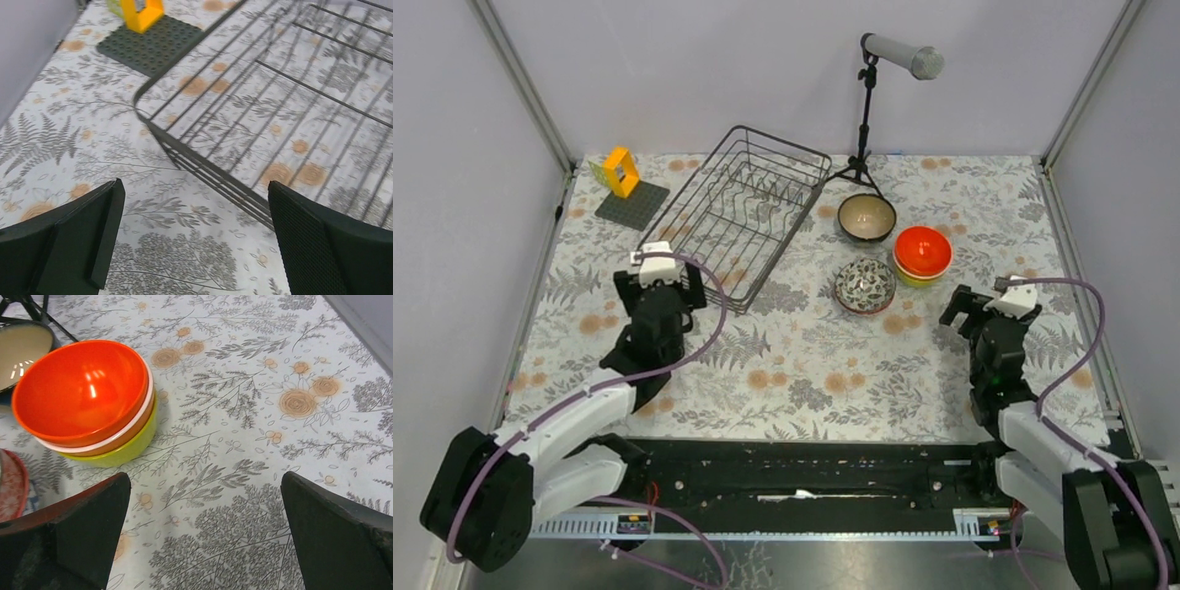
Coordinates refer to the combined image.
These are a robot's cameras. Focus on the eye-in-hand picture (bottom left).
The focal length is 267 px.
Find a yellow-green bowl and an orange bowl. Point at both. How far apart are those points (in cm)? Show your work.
Yellow-green bowl: at (128, 447), depth: about 23.4 cm
Orange bowl: at (78, 387), depth: about 25.4 cm
Gap across the image: about 7.9 cm
Depth gap = 25.4 - 23.4 = 2.0 cm
Distance = sqrt(gap across the image^2 + depth gap^2) = sqrt(7.9^2 + 2.0^2) = 8.1 cm
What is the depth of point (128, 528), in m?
0.244
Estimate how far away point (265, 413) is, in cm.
29.2
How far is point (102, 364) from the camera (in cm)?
25.7
